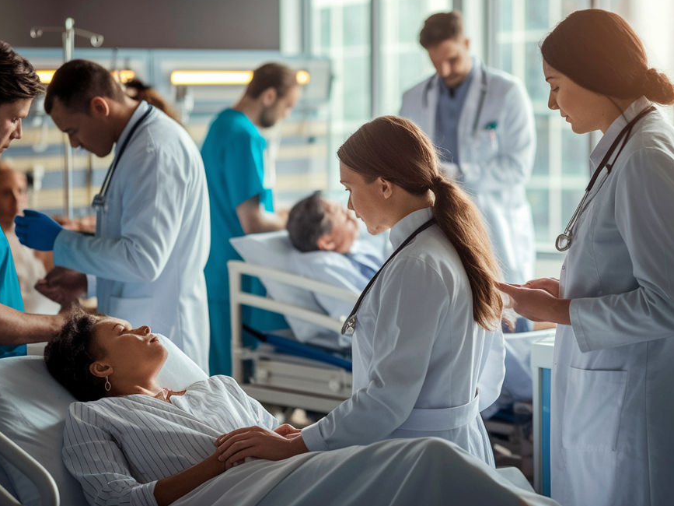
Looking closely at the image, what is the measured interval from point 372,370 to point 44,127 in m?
3.40

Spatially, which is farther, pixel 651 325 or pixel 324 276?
pixel 324 276

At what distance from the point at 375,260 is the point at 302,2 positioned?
323cm

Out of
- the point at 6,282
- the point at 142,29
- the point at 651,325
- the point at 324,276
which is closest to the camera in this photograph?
the point at 651,325

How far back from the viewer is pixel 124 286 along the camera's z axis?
271cm

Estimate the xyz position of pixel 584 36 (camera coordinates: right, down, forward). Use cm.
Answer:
(48, -42, 167)

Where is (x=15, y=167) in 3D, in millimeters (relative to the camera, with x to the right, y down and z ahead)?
(-1656, -441, 4567)

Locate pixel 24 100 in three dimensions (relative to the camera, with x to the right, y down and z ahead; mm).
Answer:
(-742, -362, 2096)

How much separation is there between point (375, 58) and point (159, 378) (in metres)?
4.22

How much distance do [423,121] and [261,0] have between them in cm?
254

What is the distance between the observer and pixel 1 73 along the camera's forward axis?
202cm

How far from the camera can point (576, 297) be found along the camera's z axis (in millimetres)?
1746

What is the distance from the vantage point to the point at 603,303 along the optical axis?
1.64 m

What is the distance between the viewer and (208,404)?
213cm

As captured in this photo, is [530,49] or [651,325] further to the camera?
[530,49]

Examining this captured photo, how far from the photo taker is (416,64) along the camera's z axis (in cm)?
592

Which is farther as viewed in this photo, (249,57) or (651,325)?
(249,57)

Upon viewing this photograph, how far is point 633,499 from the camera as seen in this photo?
1702 millimetres

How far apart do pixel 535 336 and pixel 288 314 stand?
919mm

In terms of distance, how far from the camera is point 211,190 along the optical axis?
3.51m

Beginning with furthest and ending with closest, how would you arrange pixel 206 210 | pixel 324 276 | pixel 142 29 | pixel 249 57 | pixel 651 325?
1. pixel 142 29
2. pixel 249 57
3. pixel 324 276
4. pixel 206 210
5. pixel 651 325

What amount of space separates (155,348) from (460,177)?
234 cm

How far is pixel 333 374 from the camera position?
3212 mm
